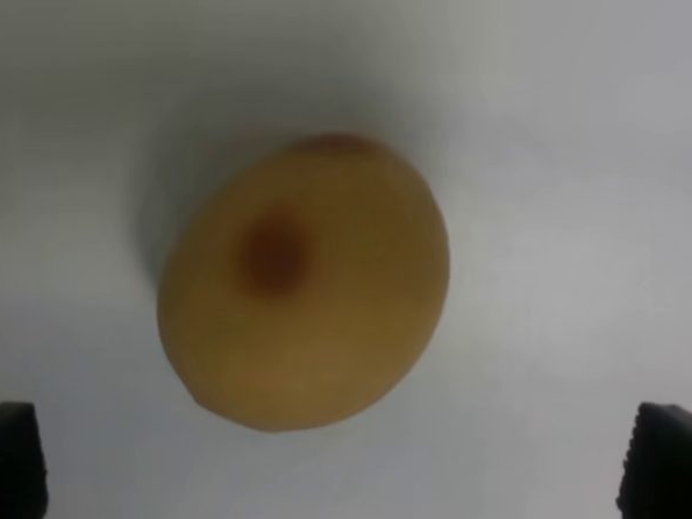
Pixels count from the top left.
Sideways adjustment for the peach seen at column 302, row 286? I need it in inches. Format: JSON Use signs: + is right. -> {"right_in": -0.2}
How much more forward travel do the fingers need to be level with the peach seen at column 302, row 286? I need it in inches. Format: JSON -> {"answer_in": 1.0}
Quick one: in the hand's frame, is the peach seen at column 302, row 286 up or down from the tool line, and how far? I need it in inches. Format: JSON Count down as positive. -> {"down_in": -0.8}
